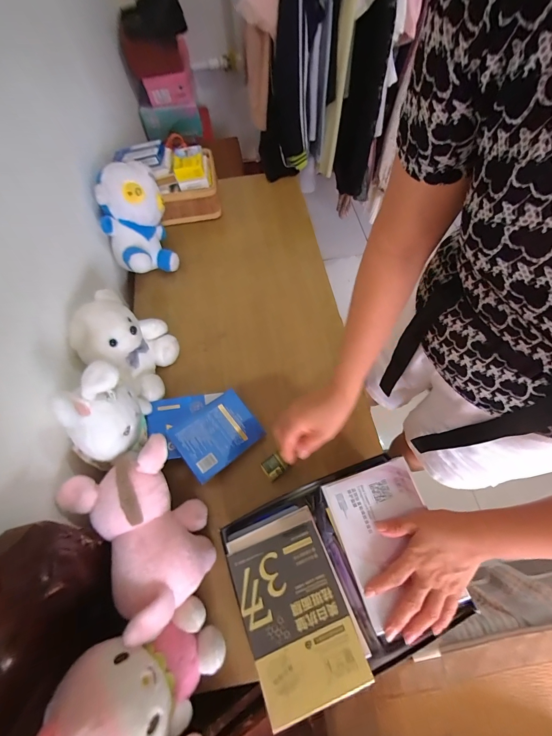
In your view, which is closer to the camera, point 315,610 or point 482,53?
point 482,53

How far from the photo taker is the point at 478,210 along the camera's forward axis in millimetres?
225

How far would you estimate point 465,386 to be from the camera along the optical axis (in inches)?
15.40

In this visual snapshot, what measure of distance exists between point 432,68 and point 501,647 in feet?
2.74

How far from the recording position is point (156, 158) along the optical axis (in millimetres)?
819

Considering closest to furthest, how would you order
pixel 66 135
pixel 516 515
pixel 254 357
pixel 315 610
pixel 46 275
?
1. pixel 516 515
2. pixel 315 610
3. pixel 254 357
4. pixel 66 135
5. pixel 46 275

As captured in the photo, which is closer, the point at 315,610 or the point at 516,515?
the point at 516,515

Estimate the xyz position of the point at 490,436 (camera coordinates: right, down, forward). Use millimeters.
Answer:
(294, 94, 417)

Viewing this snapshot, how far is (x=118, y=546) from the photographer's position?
17.28 inches

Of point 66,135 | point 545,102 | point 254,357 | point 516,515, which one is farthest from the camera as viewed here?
point 66,135

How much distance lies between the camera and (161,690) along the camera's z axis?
0.35 m

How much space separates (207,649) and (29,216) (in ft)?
5.74

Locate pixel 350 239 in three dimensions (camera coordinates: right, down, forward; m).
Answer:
(0.363, -0.624, 1.482)

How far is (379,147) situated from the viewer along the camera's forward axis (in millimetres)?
1011

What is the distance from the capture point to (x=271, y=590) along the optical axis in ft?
1.31

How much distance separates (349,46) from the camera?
802mm

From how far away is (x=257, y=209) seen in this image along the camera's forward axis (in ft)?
2.97

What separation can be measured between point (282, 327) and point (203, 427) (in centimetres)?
33.4

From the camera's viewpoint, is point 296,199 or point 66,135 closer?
point 296,199

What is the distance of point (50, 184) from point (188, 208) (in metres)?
0.80

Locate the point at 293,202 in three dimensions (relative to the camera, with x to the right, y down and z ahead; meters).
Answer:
(0.051, -0.491, 0.904)

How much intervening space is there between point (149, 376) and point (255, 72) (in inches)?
35.40

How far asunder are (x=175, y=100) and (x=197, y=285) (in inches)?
42.64
